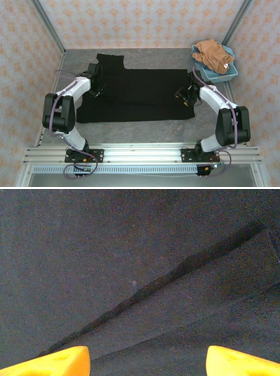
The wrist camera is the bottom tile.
What is the forward (approach-axis) distance from the jaw tips to the black t-shirt at (109, 234)? (in cm) Roughly is fine. Reply in plain English.
=> The gripper's remaining advance to be level with the black t-shirt at (109, 234) is 7cm.
How far must the arm move sideways so the gripper is aligned with the black t-shirt at (109, 234)? (in cm) Roughly is fine. Reply in plain English.
=> The side-to-side move that centers the gripper on the black t-shirt at (109, 234) is 3cm to the left.
in the cam frame, jaws up or down toward the black t-shirt at (109, 234)
Reply in plain English.
=> Pointing the TCP at the black t-shirt at (109, 234) means moving it in the image up.
